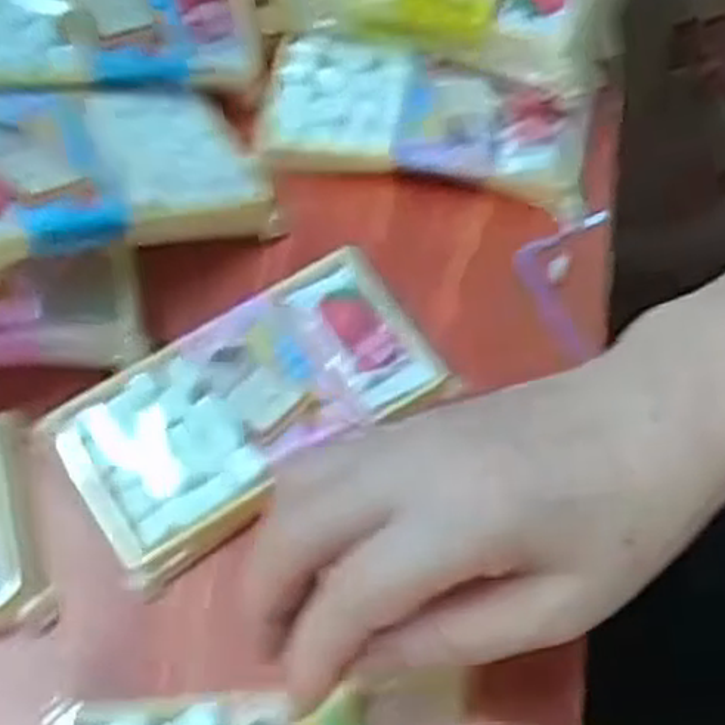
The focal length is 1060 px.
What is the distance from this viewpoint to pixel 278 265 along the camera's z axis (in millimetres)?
427

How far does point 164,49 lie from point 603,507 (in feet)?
0.871

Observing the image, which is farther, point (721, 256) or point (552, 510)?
point (721, 256)

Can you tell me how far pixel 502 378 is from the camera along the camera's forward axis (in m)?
0.400

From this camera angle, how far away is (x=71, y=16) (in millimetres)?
418

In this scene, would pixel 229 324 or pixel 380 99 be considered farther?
pixel 380 99

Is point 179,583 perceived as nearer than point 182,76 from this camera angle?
Yes

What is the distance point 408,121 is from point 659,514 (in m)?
0.216

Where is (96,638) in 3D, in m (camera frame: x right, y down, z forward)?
(-0.088, 0.092, 0.346)

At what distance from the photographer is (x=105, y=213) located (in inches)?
15.01

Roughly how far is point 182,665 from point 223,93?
0.231 m

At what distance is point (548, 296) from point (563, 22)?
10.7 cm

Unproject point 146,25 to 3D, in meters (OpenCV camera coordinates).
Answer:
(-0.082, -0.127, 0.425)

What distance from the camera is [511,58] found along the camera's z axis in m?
0.437

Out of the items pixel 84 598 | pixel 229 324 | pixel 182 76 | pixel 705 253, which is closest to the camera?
pixel 84 598

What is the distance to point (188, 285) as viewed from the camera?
41.5 centimetres

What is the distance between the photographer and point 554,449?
28.1 cm

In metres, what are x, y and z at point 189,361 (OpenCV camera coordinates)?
(-0.062, 0.000, 0.384)

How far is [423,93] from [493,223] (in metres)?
0.060

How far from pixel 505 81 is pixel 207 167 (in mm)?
125

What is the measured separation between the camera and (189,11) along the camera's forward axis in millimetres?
443

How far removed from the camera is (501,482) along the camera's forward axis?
272 mm

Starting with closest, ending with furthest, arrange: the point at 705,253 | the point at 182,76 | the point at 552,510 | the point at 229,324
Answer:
1. the point at 552,510
2. the point at 229,324
3. the point at 182,76
4. the point at 705,253
